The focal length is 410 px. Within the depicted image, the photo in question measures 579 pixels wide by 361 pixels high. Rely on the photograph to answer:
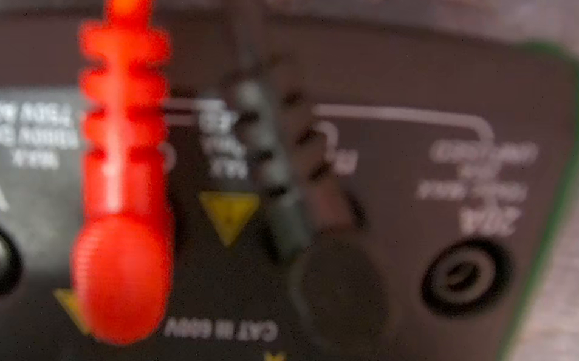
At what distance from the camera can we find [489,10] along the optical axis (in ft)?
0.222

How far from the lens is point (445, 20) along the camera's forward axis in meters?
0.067

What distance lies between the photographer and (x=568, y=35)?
7.1 cm

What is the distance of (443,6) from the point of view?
0.066 metres

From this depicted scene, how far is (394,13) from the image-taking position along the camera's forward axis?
0.065 metres
